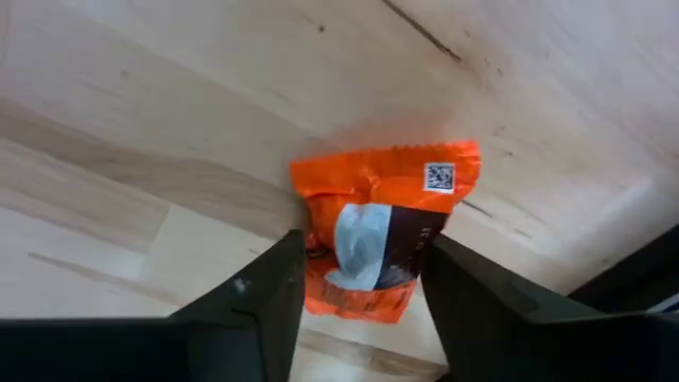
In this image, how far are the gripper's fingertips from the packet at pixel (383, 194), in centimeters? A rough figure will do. 3 cm
